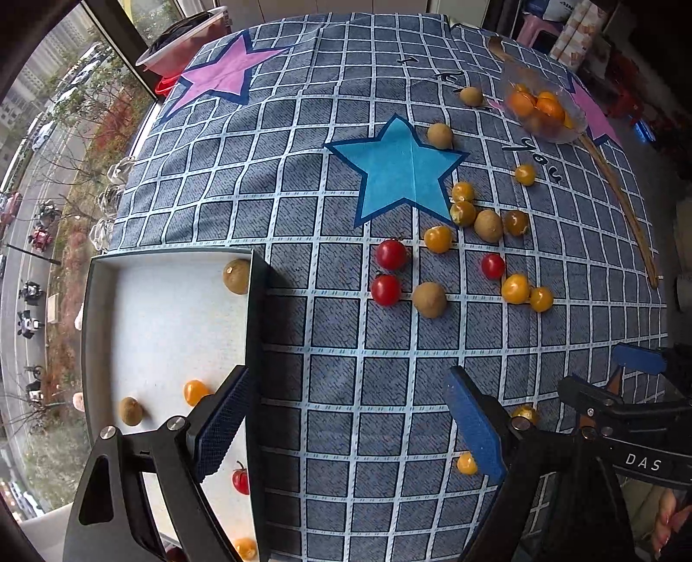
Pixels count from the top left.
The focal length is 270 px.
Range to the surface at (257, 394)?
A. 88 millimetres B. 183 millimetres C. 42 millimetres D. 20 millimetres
B.
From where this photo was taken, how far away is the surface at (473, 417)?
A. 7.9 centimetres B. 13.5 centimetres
A.
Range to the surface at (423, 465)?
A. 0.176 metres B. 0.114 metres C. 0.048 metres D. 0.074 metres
A.
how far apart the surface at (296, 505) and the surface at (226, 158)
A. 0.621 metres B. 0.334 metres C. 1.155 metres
B.
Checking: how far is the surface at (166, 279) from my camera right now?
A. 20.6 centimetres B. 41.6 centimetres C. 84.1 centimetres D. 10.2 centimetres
A.
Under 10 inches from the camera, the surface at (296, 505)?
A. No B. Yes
B.
